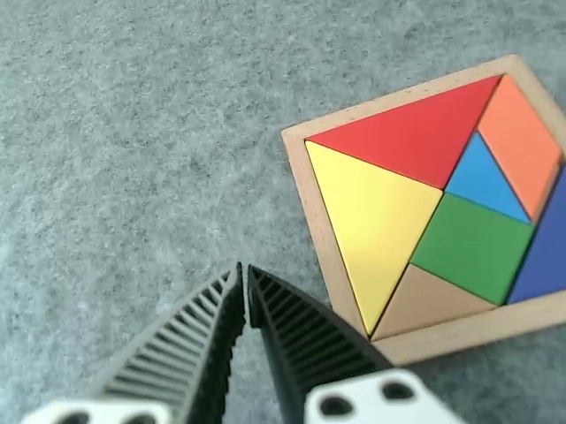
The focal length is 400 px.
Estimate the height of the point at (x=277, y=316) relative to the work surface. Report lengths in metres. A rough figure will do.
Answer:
0.07
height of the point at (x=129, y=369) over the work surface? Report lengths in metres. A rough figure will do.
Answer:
0.09
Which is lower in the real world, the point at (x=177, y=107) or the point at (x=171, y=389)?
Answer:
point at (x=177, y=107)
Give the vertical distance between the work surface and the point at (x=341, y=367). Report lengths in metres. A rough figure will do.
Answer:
0.08
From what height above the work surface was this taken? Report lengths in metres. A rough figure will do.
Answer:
0.17
